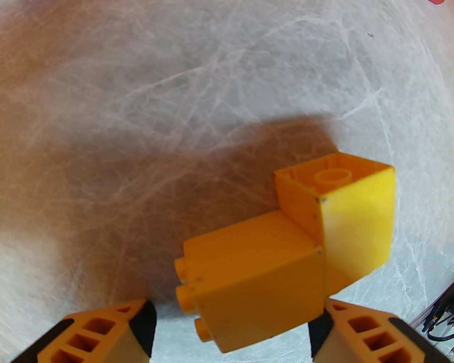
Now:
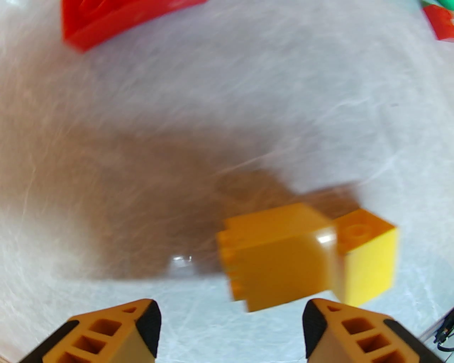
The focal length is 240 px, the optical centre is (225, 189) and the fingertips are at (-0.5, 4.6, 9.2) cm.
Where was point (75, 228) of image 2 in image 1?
out of view
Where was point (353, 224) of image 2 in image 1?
[328, 168]
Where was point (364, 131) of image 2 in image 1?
[336, 54]
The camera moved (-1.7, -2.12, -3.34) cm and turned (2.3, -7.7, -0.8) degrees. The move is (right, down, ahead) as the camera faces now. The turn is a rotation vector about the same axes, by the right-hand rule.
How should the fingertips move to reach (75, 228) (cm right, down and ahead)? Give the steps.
In image 1: out of view, so can't triangulate
Estimated depth: about 10.4 cm
Right of the camera: about -7.8 cm
Down from the camera: about 2.0 cm
Offset = (right, down, depth) - fingertips = (-7.8, 2.0, 10.4) - (-0.5, 4.6, 9.2) = (-7.3, -2.6, 1.2) cm
If I closed now, would that point be between the fingertips? no
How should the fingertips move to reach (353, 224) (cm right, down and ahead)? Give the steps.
In image 1: (328, 168)
Lens distortion: too large to triangulate
Estimated depth: about 10.3 cm
Right of the camera: about 6.2 cm
Down from the camera: about 1.7 cm
Offset = (right, down, depth) - fingertips = (6.2, 1.7, 10.3) - (-0.5, 4.6, 9.2) = (6.7, -2.9, 1.1) cm
If I closed now, would that point be between the fingertips? no
